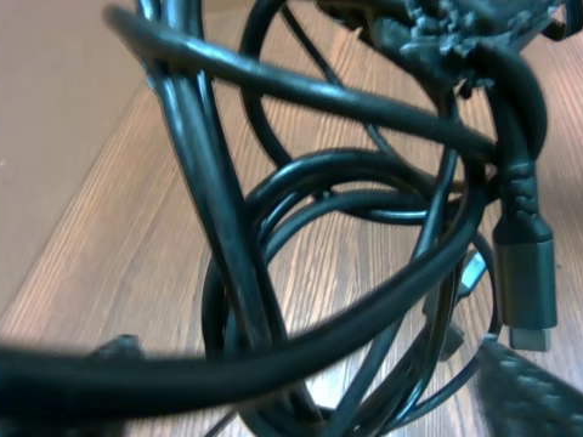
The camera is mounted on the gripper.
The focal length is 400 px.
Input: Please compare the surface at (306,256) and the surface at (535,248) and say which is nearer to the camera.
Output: the surface at (535,248)
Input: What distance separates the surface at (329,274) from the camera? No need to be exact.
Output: 17 in
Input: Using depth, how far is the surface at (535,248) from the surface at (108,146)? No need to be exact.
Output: 28 in
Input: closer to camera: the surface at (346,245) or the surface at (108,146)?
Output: the surface at (346,245)
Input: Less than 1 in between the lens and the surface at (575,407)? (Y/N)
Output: N
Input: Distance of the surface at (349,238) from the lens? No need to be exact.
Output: 18 in
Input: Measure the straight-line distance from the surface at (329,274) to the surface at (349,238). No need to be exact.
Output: 2 in
